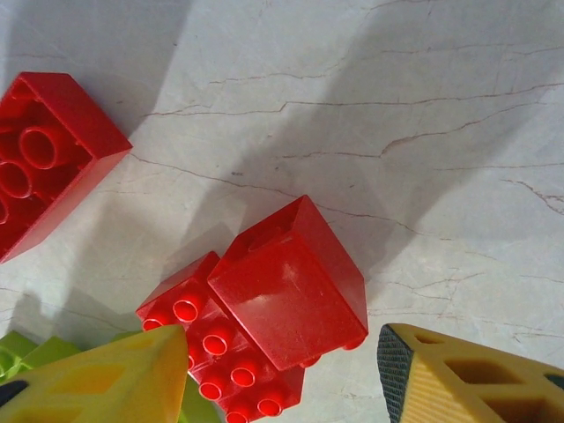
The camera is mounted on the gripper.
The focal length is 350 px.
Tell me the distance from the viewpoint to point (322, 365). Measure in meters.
about 0.144 m
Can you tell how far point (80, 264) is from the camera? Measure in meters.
about 0.148 m
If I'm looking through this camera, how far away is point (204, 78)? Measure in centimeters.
about 11.2 cm
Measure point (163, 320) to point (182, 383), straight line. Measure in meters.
about 0.037 m
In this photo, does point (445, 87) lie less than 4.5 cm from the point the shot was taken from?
no
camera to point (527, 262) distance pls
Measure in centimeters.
about 11.4 cm
